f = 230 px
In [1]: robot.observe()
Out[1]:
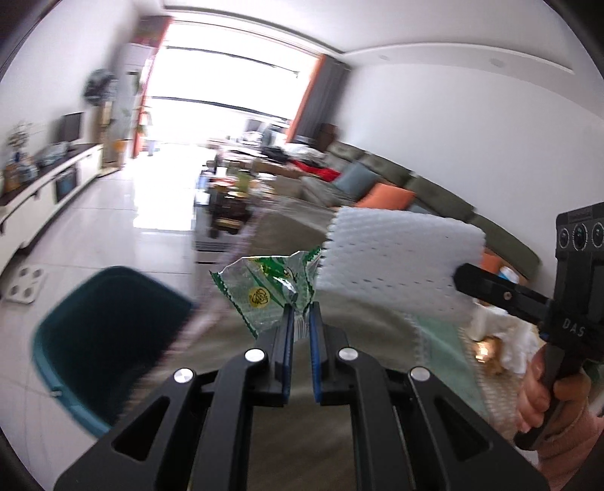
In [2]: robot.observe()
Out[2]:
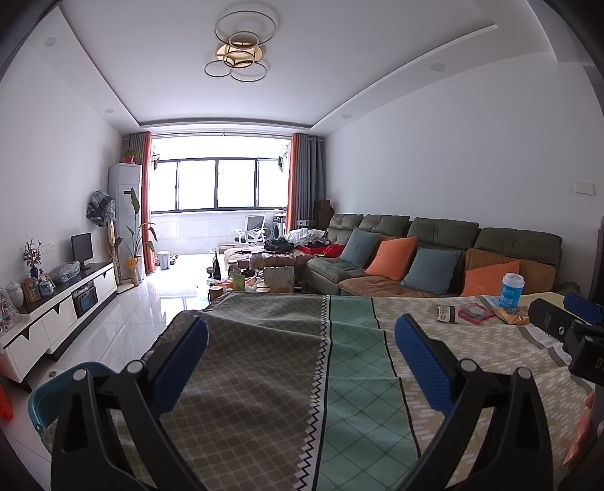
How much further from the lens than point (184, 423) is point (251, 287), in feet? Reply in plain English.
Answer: Looks like 3.5 feet.
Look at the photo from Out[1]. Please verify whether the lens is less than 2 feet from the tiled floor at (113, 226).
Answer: no
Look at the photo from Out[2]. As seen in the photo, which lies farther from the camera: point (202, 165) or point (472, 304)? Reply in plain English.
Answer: My answer is point (202, 165).
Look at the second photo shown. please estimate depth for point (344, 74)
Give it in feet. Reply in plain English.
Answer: The camera is 6.1 feet from point (344, 74).
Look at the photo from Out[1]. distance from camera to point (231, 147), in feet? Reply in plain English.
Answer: The depth is 9.5 feet.
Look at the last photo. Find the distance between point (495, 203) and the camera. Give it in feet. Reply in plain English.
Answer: Its depth is about 4.1 feet.
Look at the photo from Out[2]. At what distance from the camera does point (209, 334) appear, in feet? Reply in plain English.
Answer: Roughly 0.9 feet.
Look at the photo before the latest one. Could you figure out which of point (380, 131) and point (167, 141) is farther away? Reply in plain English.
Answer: Point (167, 141) is more distant.
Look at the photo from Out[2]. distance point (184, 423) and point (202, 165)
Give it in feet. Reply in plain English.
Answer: About 16.7 feet apart.
